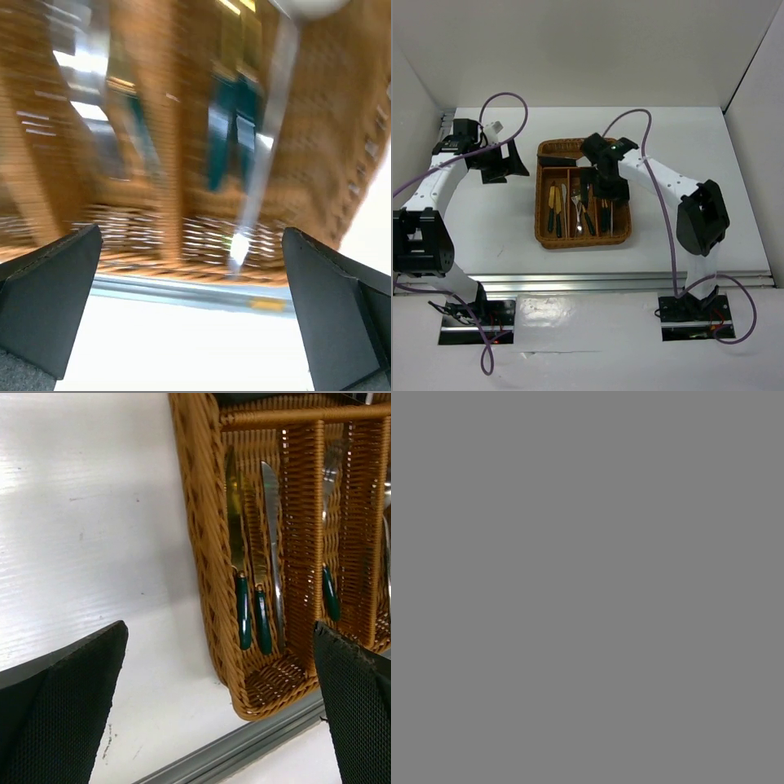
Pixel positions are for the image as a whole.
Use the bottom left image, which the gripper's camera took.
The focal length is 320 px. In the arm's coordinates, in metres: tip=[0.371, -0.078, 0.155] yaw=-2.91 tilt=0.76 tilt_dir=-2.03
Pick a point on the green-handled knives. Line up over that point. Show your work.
Green-handled knives: at (243, 613)
Going straight down, the gripper lands at: (136, 564)
Offset right in the picture ≈ 0.096 m
Offset up in the picture ≈ -0.058 m
Picture right, in the arm's axes = (cos(yaw), sin(yaw)) = (cos(-2.91), sin(-2.91)) = (-0.973, -0.230)
Picture up, in the arm's axes = (-sin(yaw), cos(yaw)) = (0.230, -0.973)
Move = offset right · picture right + offset up · picture up = 0.096 · (-0.973, -0.230) + (-0.058) · (0.230, -0.973) = (-0.107, 0.034) m
Target = tip + move = (0.371, -0.078) + (-0.107, 0.034) = (0.264, -0.044) m
Distance to move = √((-0.107)² + 0.034²) = 0.112 m
Lined up to begin with (within 0.02 m)? 0.112 ≥ 0.02, so no
